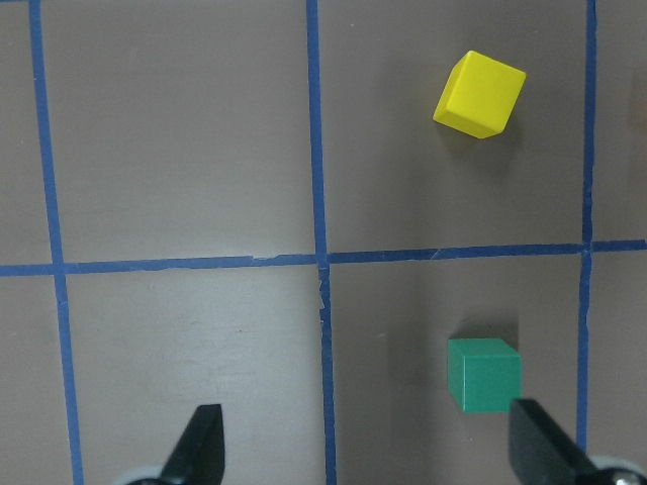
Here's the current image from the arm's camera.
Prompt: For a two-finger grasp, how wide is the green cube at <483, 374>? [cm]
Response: 6.4 cm

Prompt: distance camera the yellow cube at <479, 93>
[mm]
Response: 363 mm

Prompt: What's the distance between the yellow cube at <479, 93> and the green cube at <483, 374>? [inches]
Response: 9.0 in

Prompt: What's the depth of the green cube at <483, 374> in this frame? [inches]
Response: 15.3 in

